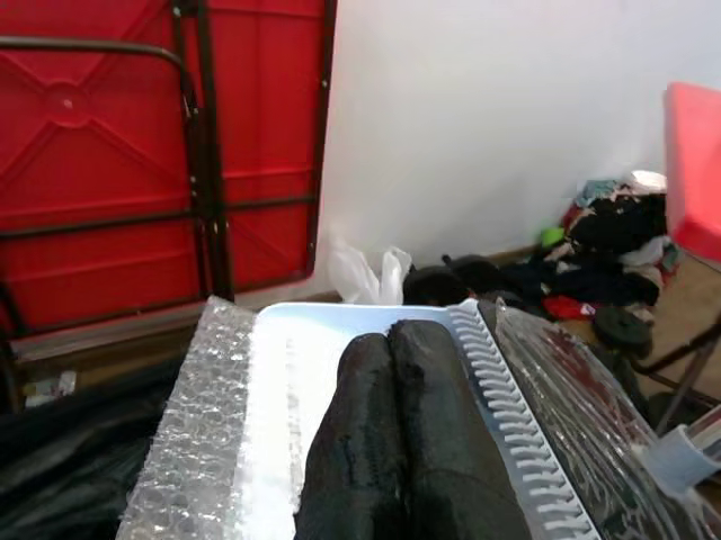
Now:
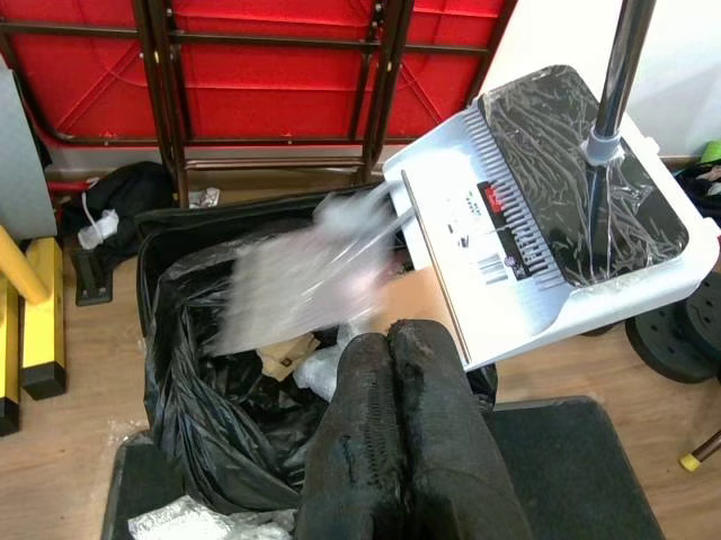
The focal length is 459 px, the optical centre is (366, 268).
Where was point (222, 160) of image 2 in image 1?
[63, 345]
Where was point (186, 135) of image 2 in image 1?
[14, 329]
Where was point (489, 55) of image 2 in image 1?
[316, 199]
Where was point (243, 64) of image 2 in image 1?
[69, 251]
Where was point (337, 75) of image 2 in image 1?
[170, 243]
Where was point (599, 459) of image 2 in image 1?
out of view
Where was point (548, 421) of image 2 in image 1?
out of view
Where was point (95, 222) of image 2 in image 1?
out of view
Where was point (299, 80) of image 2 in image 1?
[132, 254]
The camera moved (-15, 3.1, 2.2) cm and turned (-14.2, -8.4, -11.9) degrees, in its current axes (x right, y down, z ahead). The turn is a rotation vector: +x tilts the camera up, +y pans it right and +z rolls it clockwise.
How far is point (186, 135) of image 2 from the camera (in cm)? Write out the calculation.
Match in image 1: (14, 329)
Lens distortion: small
Corrected for the turn = (14, 329) rotated by (14.2, 8.4, 11.9) degrees = (113, 153)
Shift in x = 113 - 186 = -73 px
Pixels from centre = 113 - 366 = -253 px
Depth = (focal length * move right - pixels from centre * move ahead) / shift = (459 * (-15) - (-253) * 2.2) / (-73) = (-6885 - (-556.6)) / (-73) = -6328.4 / (-73) = 86.7 cm
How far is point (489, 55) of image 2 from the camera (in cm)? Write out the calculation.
Match in image 1: (316, 199)
Lens distortion: small
Corrected for the turn = (316, 199) rotated by (14.2, 8.4, 11.9) degrees = (411, 74)
Shift in x = 411 - 489 = -78 px
Pixels from centre = 411 - 366 = 45 px
Depth = (focal length * move right - pixels from centre * move ahead) / shift = (459 * (-15) - 45 * 2.2) / (-78) = (-6885 - 99) / (-78) = -6984 / (-78) = 89.5 cm
